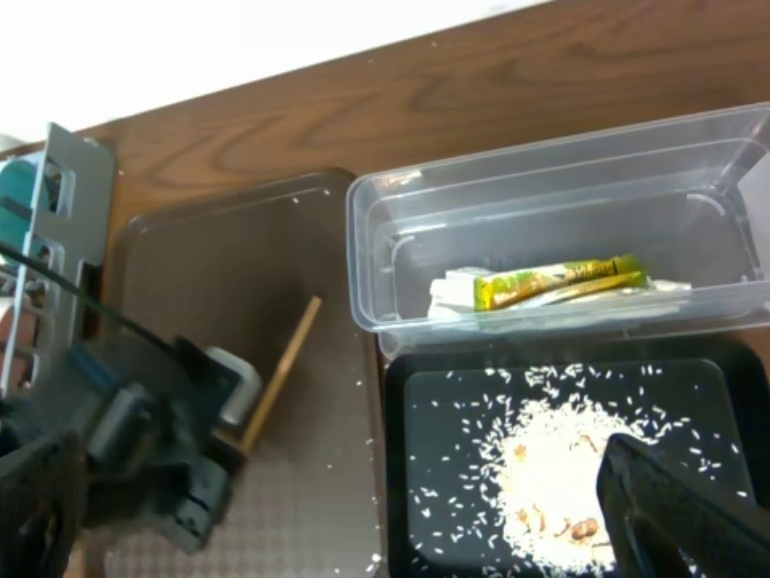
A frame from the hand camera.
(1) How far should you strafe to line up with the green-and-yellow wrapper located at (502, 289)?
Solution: right: 0.136 m
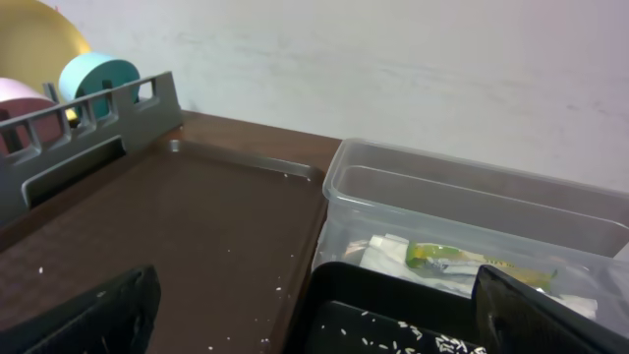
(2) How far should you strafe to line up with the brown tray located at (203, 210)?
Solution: left: 0.132 m
